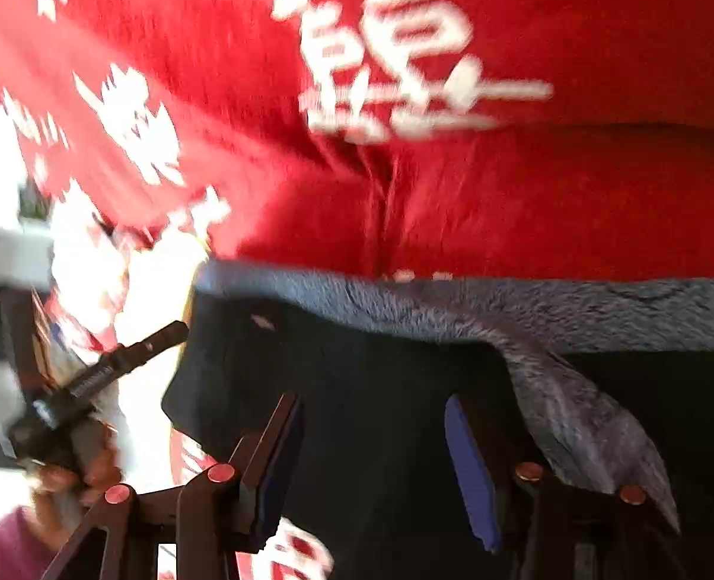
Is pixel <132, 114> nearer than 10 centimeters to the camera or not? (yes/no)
No
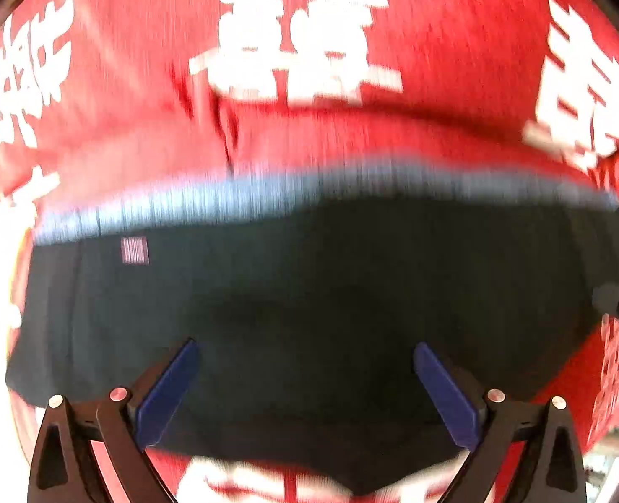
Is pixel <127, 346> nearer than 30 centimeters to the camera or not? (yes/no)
Yes
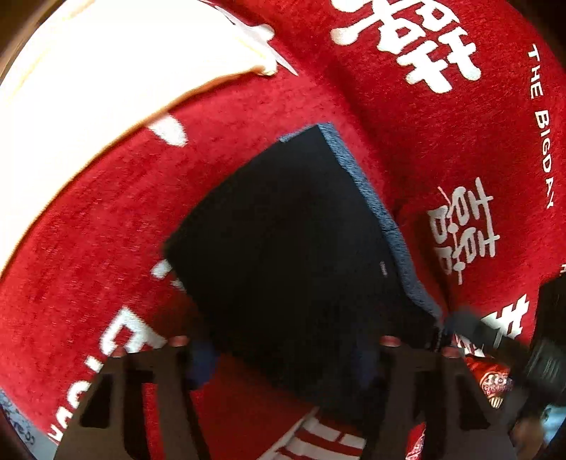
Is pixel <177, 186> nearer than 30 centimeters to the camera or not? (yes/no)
Yes
